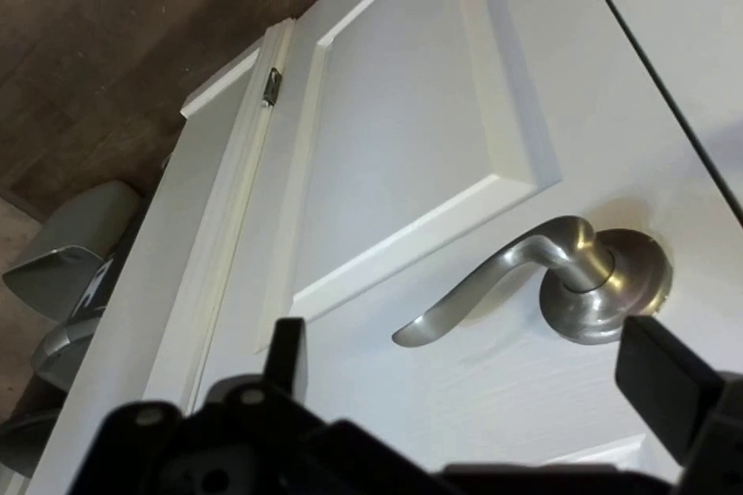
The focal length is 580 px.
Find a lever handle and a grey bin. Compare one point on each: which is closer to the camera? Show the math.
Lever handle: at (606, 282), depth ≈ 28.1 cm
Grey bin: at (56, 264), depth ≈ 125.8 cm
Compare the depths: 28.1 < 125.8
Closer: lever handle
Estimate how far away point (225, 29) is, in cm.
116.1
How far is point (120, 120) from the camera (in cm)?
131.9
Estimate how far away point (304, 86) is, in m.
0.86
